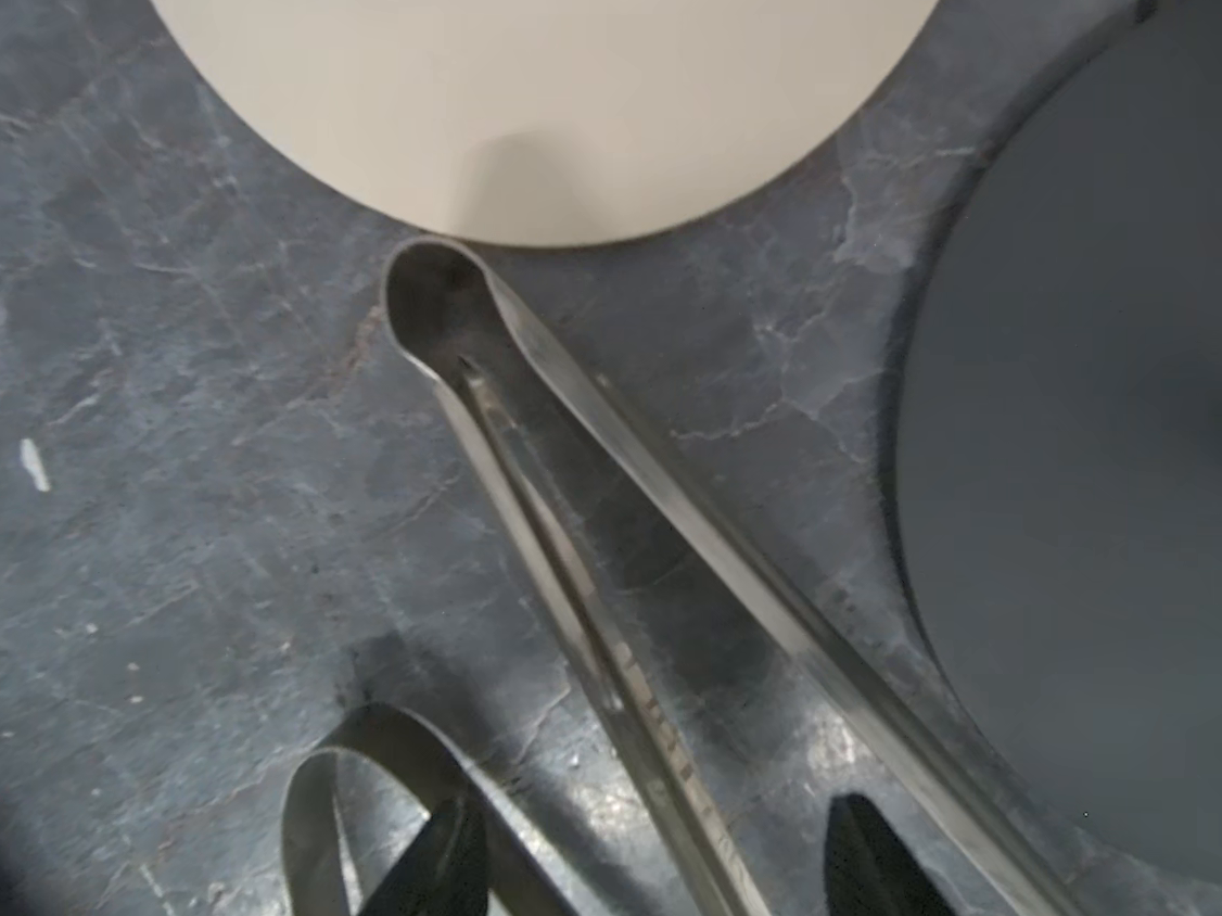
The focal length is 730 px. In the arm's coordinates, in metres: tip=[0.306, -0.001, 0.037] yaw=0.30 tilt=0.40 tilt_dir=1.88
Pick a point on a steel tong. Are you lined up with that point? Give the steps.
Steel tong: at (657, 717)
Going straight down, the gripper lands at: (659, 724)
Error right in the image ≈ 0.000 m
Error up in the image ≈ 0.000 m
Image right, in the arm's axes = (cos(yaw), sin(yaw)) = (cos(0.30), sin(0.30)) = (0.955, 0.296)
Image up, in the arm's axes = (-sin(yaw), cos(yaw)) = (-0.296, 0.955)
Move = error right · image right + error up · image up = 0.000 · (0.955, 0.296) + 0.000 · (-0.296, 0.955) = (0.000, 0.000) m
New position = tip + move = (0.306, -0.001) + (0.000, 0.000) = (0.306, -0.001) m
Length of the move = √(0.000² + 0.000²) = 0.000 m
Lined up (within 0.02 m)? 0.000 < 0.02, so yes
